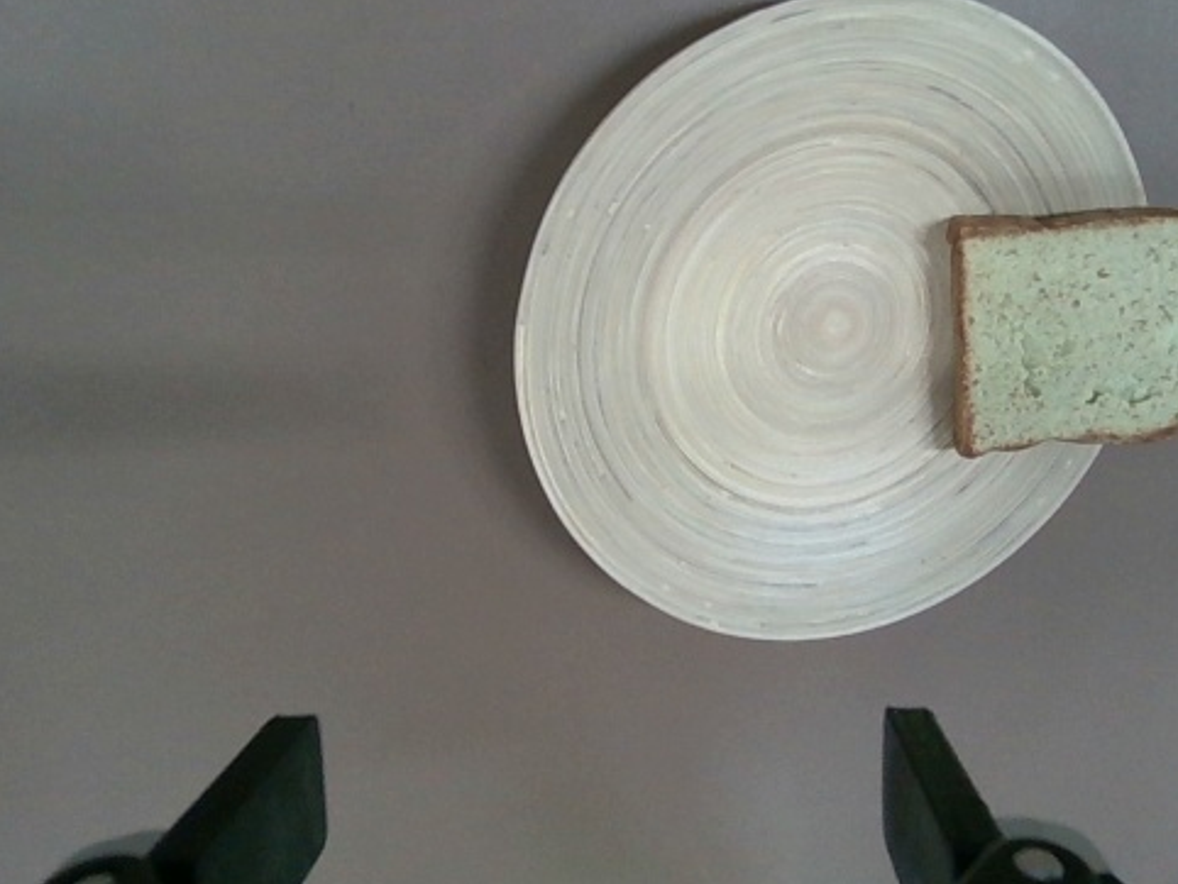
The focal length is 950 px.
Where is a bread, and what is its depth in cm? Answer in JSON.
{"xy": [1113, 330], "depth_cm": 43.8}
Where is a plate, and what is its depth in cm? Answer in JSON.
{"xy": [758, 316], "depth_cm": 43.9}
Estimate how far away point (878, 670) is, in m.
0.543
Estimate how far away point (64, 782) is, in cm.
44.4
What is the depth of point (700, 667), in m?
0.513
